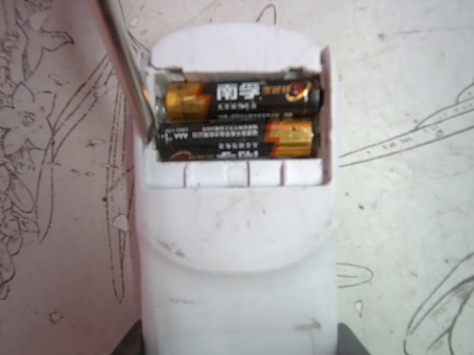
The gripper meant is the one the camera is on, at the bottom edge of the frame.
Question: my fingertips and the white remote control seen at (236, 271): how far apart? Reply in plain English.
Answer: Distance is 3.1 centimetres.

